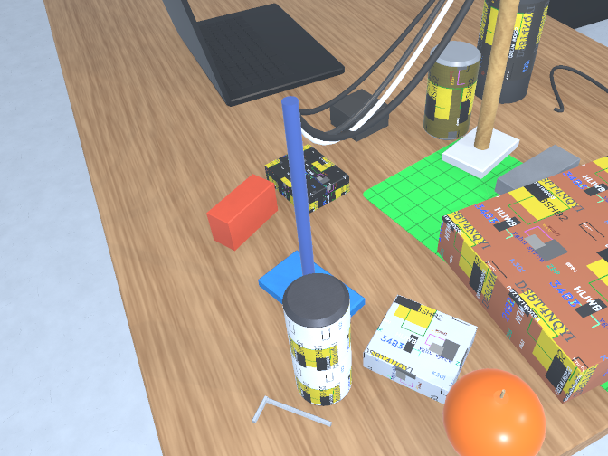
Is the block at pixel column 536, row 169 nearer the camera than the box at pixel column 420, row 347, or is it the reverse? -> box
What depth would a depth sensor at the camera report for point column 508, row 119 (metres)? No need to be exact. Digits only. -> 0.79
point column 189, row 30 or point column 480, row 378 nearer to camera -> point column 480, row 378
